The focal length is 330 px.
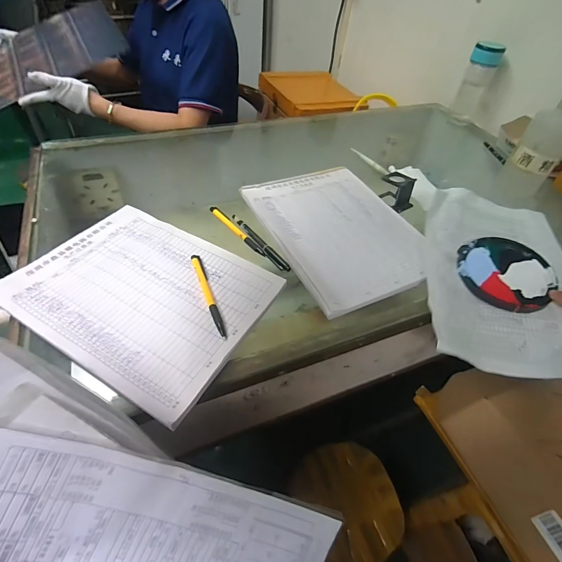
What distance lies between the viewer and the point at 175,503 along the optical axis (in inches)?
10.42

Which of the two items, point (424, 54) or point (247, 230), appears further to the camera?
point (424, 54)

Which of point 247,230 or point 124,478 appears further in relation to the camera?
point 247,230

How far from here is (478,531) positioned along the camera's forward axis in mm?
760

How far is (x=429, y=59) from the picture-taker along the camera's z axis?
93.7 centimetres

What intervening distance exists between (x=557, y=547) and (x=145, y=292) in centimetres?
57.4

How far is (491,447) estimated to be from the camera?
46.7 cm

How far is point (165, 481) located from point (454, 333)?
1.138ft

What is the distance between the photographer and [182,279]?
0.429 metres

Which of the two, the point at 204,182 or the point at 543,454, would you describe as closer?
the point at 543,454

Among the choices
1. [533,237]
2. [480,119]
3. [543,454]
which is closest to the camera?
[543,454]

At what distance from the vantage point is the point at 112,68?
1.060m

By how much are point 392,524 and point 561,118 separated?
779mm

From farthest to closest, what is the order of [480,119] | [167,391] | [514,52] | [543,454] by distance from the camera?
[480,119] > [514,52] > [543,454] > [167,391]

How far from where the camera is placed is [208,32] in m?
0.775

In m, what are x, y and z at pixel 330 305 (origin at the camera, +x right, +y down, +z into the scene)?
(0.060, 0.029, 0.408)

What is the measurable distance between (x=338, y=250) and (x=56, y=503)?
1.325ft

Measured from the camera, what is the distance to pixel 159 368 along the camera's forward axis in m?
0.347

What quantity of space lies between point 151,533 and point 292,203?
0.456 m

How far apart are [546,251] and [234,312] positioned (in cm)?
45.7

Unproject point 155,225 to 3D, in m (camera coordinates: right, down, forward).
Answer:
(-0.184, -0.081, 0.489)

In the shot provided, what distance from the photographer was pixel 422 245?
488mm

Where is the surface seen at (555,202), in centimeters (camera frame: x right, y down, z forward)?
(55.0, -15.7, 66.8)
